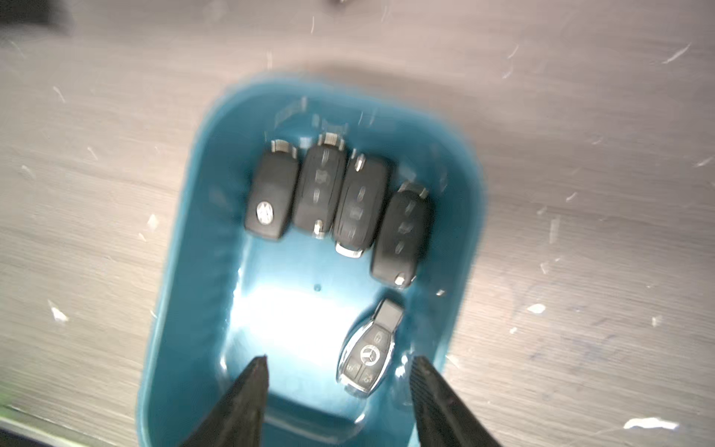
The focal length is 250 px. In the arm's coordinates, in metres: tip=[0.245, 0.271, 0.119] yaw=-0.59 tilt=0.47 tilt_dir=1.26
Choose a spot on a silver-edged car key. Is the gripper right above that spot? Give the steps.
Silver-edged car key: at (361, 203)
Spot straight below the gripper: (367, 291)
Gap right in the image ≈ -0.003 m
Gap up in the image ≈ 0.063 m
Image right, in the arm's axes = (cos(yaw), sin(yaw)) = (cos(-0.59), sin(-0.59)) = (0.831, -0.556)
Image up, in the arm's axes = (-sin(yaw), cos(yaw)) = (0.556, 0.831)
Move = gap right · image right + gap up · image up = -0.003 · (0.831, -0.556) + 0.063 · (0.556, 0.831) = (0.033, 0.054) m
Goal = tip + move = (0.245, 0.271) + (0.033, 0.054) = (0.278, 0.325) m
Distance to move = √(0.033² + 0.054²) = 0.063 m
Lined up (within 0.02 m)? 0.063 ≥ 0.02, so no
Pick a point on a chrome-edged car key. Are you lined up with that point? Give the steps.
Chrome-edged car key: at (366, 356)
Spot straight below the gripper: (367, 291)
Gap right in the image ≈ 0.000 m
Gap up in the image ≈ -0.042 m
Image right, in the arm's axes = (cos(yaw), sin(yaw)) = (cos(-0.59), sin(-0.59)) = (0.831, -0.556)
Image up, in the arm's axes = (-sin(yaw), cos(yaw)) = (0.556, 0.831)
Move = gap right · image right + gap up · image up = 0.000 · (0.831, -0.556) + (-0.042) · (0.556, 0.831) = (-0.023, -0.035) m
Goal = tip + move = (0.245, 0.271) + (-0.023, -0.035) = (0.222, 0.236) m
Distance to move = √((-0.023)² + (-0.035)²) = 0.042 m
Lined up (within 0.02 m)? 0.042 ≥ 0.02, so no
